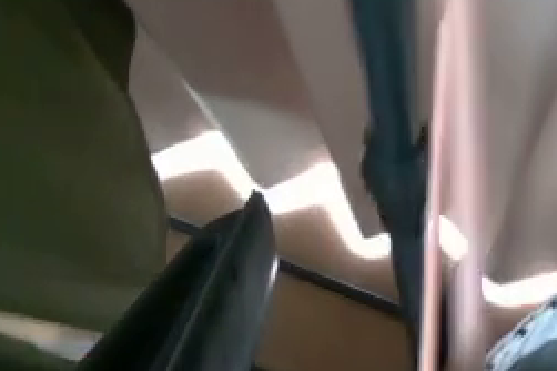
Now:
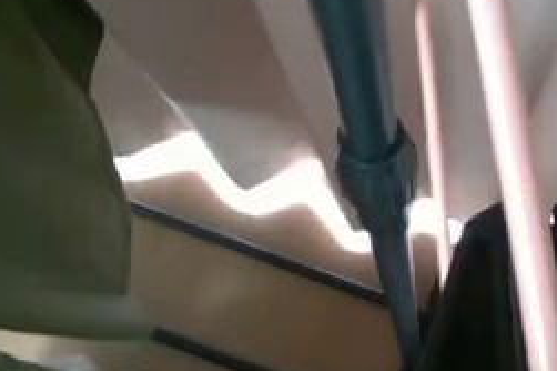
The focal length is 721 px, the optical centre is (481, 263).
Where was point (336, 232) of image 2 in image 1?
[348, 237]
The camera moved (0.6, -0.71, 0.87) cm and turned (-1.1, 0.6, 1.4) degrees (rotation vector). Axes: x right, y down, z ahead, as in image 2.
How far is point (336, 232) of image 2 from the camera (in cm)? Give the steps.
Same point in image 1: (348, 237)
Lens distortion: small
Corrected for the turn = (348, 237) rotated by (1.1, -0.6, -1.4) degrees = (339, 226)
Parallax in y = 226 - 232 = -6 px, too small to triangulate
Estimated depth ≈ 102.2 cm
